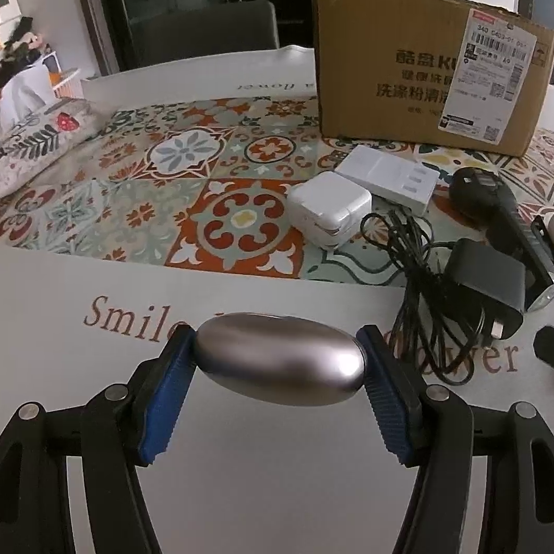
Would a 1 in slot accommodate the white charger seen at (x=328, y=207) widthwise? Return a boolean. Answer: false
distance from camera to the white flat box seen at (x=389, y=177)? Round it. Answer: The depth is 0.23 m.
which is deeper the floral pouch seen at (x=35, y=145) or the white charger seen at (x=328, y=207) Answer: I'd go with the floral pouch.
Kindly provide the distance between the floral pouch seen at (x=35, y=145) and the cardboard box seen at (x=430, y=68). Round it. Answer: Just about 0.46 m.
